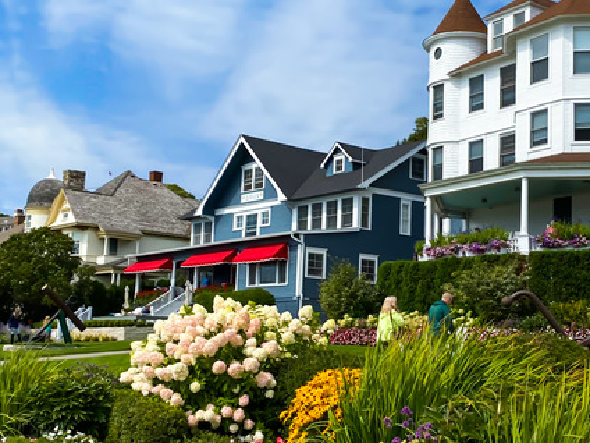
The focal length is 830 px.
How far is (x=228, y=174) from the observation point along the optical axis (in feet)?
149

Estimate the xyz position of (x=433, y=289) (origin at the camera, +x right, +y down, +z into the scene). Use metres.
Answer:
(4.33, 2.11, 25.88)

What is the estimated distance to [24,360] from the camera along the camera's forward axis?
10.5 metres

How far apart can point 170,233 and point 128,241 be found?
3.30 m

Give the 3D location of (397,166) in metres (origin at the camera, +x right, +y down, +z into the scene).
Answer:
(4.82, -2.59, 38.90)

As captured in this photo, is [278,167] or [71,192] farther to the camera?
[71,192]

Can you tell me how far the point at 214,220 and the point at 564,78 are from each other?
80.0 ft

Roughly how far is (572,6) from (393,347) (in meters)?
23.5

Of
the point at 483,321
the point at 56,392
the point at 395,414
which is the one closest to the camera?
the point at 395,414

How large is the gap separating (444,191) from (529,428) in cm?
2405

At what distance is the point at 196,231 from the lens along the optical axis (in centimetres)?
4831

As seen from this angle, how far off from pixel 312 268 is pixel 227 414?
28166mm

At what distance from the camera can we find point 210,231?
46.9 metres

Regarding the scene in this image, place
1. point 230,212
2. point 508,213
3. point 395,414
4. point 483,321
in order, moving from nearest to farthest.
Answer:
point 395,414 < point 483,321 < point 508,213 < point 230,212

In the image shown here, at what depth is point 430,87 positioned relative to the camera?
32.9 meters

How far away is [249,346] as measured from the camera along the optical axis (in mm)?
8948

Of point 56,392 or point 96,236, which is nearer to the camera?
point 56,392

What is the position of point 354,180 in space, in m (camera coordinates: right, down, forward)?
(2.76, -1.92, 38.57)

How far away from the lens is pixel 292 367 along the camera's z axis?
9127 mm

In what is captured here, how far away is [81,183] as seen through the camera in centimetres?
7371

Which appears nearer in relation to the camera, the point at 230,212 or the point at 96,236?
the point at 230,212

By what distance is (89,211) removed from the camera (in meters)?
57.8

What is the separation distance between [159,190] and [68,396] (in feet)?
183
